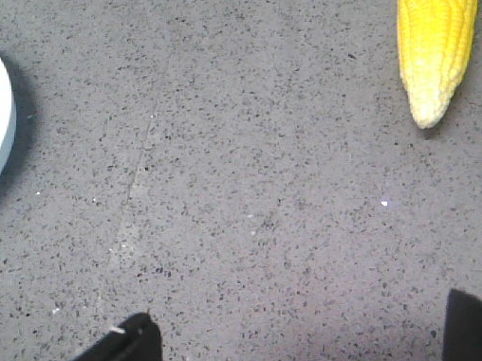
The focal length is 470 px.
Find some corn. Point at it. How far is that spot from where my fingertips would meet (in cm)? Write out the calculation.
Where the fingertips would meet: pixel (308, 343), depth ≈ 11.7 cm
Corn: pixel (435, 27), depth ≈ 27.4 cm
Ahead = object depth - fingertip depth = 27.4 - 11.7 = 15.7 cm
Right of the fingertips ≈ 7.8 cm
Down from the fingertips ≈ -14.1 cm
Total distance = sqrt(ahead^2 + right^2 + down^2) = sqrt(15.7^2 + 7.8^2 + (-14.1)^2) = 22.5 cm
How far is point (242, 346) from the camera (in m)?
0.237
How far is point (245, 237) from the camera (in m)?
0.263
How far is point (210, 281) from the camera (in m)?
0.252
